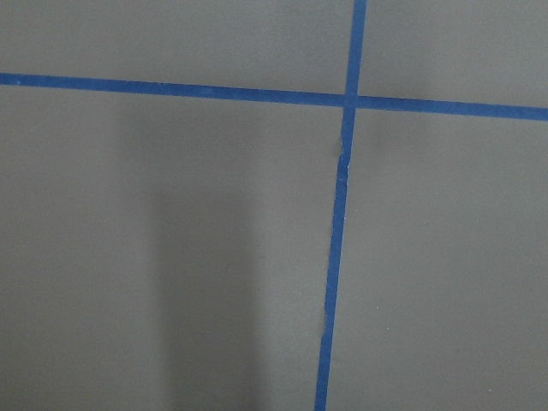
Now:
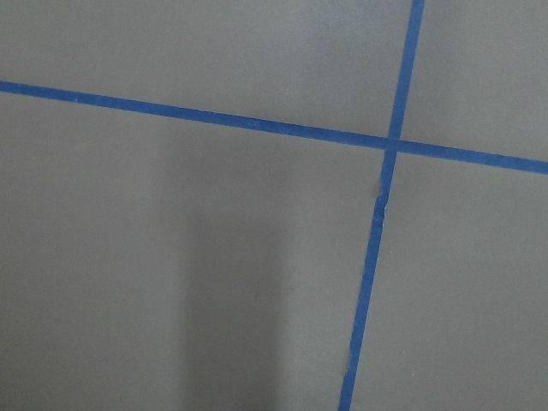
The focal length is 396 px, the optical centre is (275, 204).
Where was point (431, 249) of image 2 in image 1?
[397, 204]
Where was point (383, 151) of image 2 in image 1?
[341, 108]
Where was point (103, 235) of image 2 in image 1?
[64, 221]
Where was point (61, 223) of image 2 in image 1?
[19, 212]
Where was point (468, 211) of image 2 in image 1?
[431, 162]
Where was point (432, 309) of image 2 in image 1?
[403, 263]
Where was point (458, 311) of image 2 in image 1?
[428, 262]
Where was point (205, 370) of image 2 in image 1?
[184, 345]
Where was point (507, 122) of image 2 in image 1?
[464, 67]
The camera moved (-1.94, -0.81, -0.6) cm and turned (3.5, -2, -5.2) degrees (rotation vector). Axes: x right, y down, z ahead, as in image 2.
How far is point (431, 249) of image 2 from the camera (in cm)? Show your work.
Same point in image 1: (397, 204)
Lens distortion: small
With the camera's turn undone = (397, 204) rotated by (-3.5, 2, 5.2) degrees = (411, 240)
Parallax in x = 411 − 431 = -20 px
Pixels from centre = 411 − 275 = 136 px
Depth = (focal length × move right − pixels from centre × move ahead) / parallax = (396 × (-1.94) − 136 × (-0.6)) / (-20) = (-768.24 − (-81.6)) / (-20) = -686.64 / (-20) = 34.3 cm
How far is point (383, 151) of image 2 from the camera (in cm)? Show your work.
Same point in image 1: (341, 108)
Lens distortion: small
With the camera's turn undone = (341, 108) rotated by (-3.5, 2, 5.2) degrees = (362, 140)
Parallax in x = 362 − 383 = -21 px
Pixels from centre = 362 − 275 = 87 px
Depth = (focal length × move right − pixels from centre × move ahead) / parallax = (396 × (-1.94) − 87 × (-0.6)) / (-21) = (-768.24 − (-52.2)) / (-21) = -716.04 / (-21) = 34.1 cm
